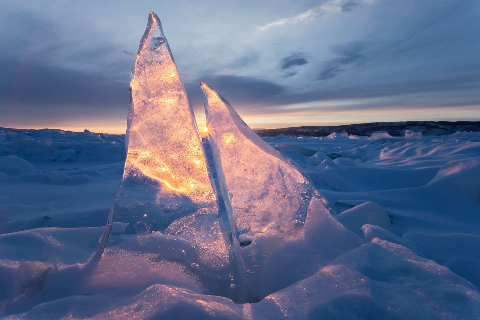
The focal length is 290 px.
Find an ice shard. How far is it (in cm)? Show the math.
Position in the image: (168, 175)
Opposite edges: (149, 14), (211, 292)
Apparent size = √((211 - 149)² + (292 - 14)²) = 285 px
Actual size ≈ 70.8 cm
Distance from the camera = focal length × actual size / apparent size = 290 × 70.8 / 285 = 72.0 cm
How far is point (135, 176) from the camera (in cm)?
71.0
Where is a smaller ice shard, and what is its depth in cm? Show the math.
Position in the image: (260, 200)
Opposite edges: (203, 81), (291, 283)
Apparent size = √((291 - 203)² + (283 - 81)²) = 220 px
Actual size ≈ 55.9 cm
Distance from the camera = focal length × actual size / apparent size = 290 × 55.9 / 220 = 73.7 cm
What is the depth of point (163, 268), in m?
0.609
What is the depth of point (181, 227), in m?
0.690
